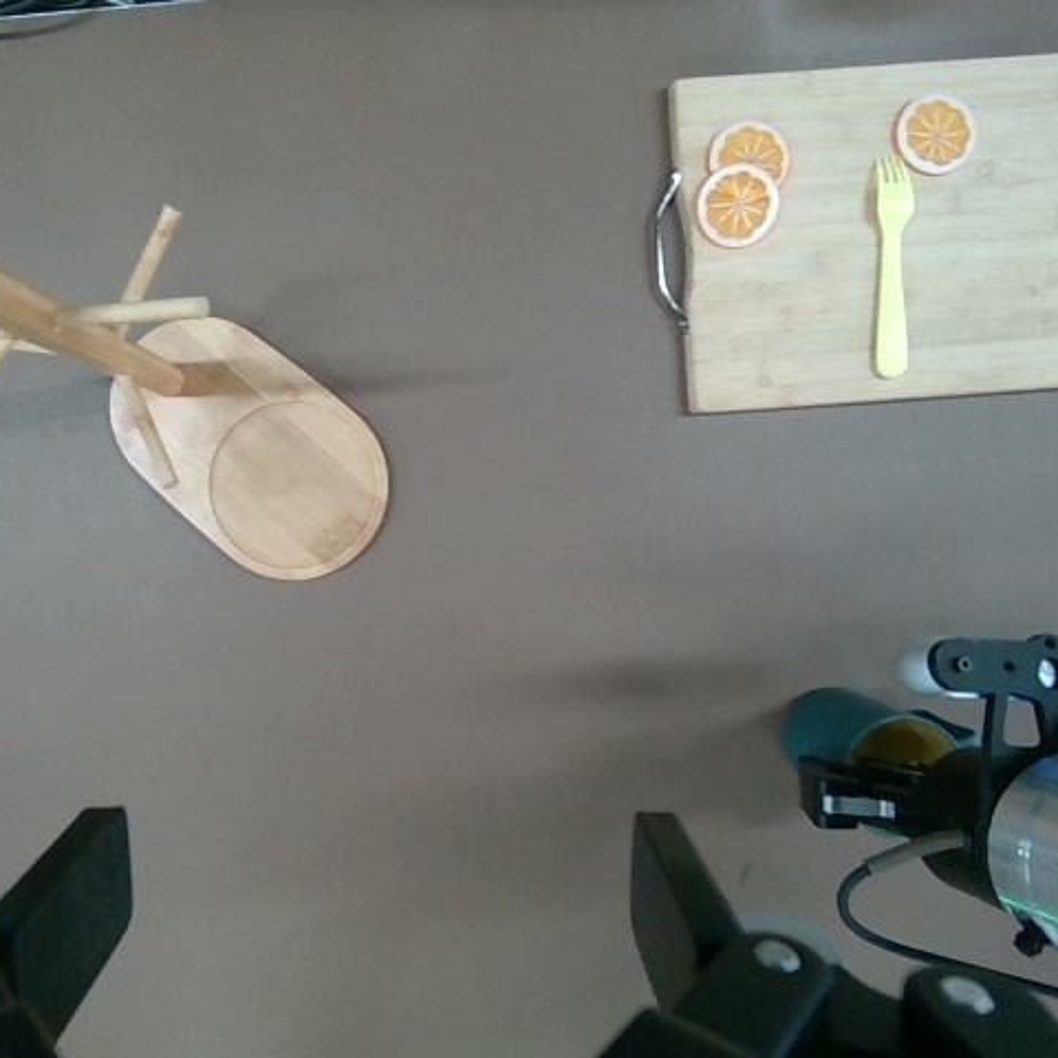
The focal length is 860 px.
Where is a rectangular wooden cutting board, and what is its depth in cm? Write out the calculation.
Position in the image: (1017, 236)
Opposite edges: (895, 67), (917, 397)
Size in the image = √((917 − 895)² + (397 − 67)²) = 331 px
Real size ≈ 23.7 cm
Depth = focal length × real size ÷ size in the image = 860 × 23.7 ÷ 331 = 61.6 cm
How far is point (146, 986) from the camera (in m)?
0.643
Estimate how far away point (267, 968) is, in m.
0.644
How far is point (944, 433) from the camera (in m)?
0.640
